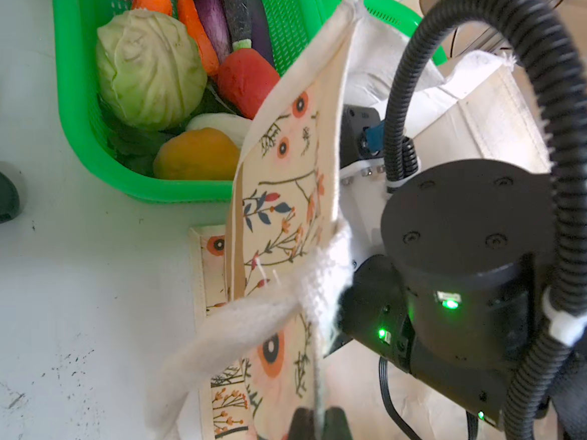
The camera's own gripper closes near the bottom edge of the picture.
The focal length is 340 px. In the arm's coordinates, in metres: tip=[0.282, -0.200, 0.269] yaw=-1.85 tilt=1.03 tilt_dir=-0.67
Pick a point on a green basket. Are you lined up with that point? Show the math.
Green basket: pixel (84, 8)
Spot straight below the gripper: (156, 417)
Error right in the image ≈ -0.126 m
Error up in the image ≈ 0.294 m
Image right, in the arm's axes = (cos(yaw), sin(yaw)) = (cos(-1.85), sin(-1.85)) = (-0.276, -0.961)
Image up, in the arm's axes = (-sin(yaw), cos(yaw)) = (0.961, -0.276)
Move = error right * image right + error up * image up = -0.126 * (-0.276, -0.961) + 0.294 * (0.961, -0.276) = (0.317, 0.040) m
Target = tip + move = (0.282, -0.200) + (0.317, 0.040) = (0.599, -0.160) m
Distance to move = sqrt(0.317^2 + 0.040^2) = 0.320 m
Lined up (within 0.02 m)? 0.320 >= 0.02, so no
